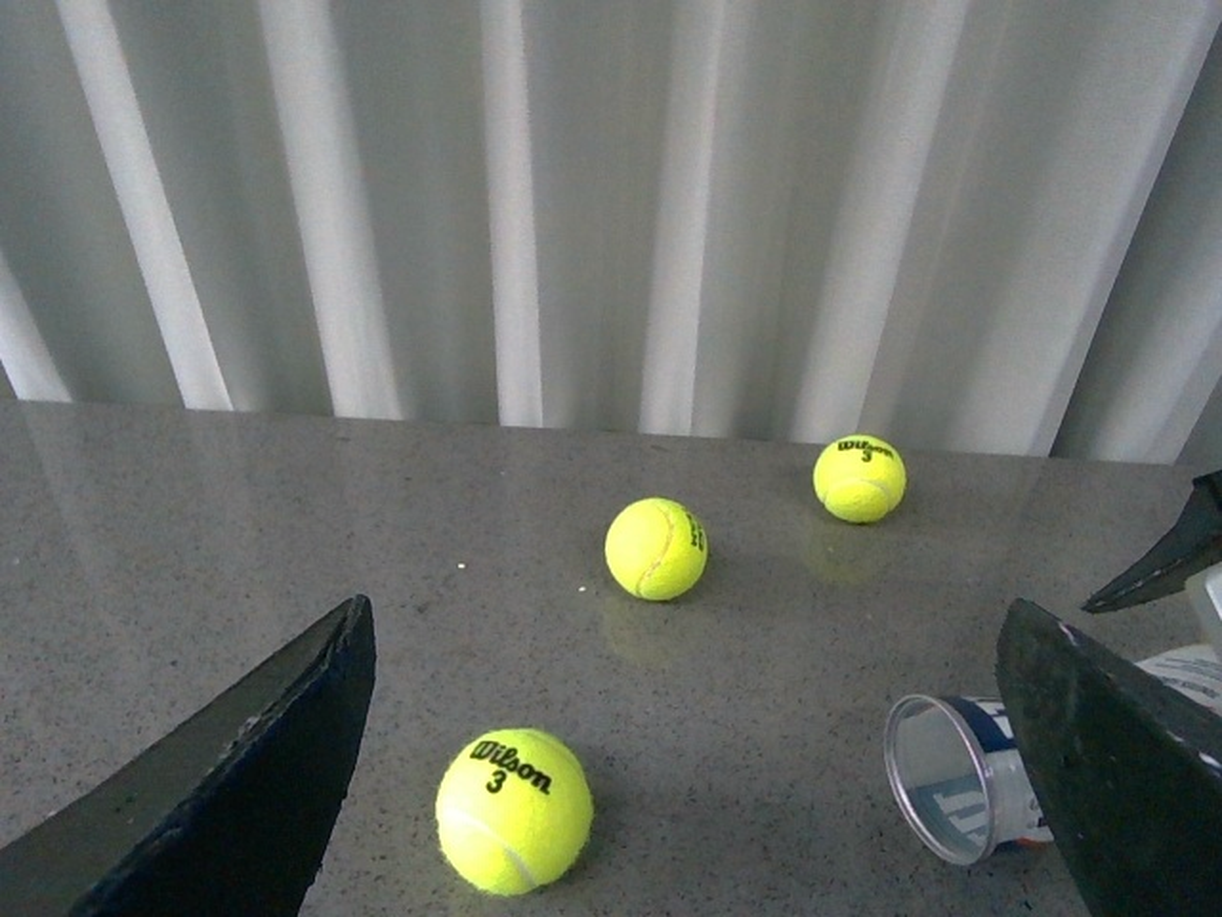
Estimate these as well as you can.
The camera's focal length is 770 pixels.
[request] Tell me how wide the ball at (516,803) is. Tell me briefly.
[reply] Something like 6.5 cm.
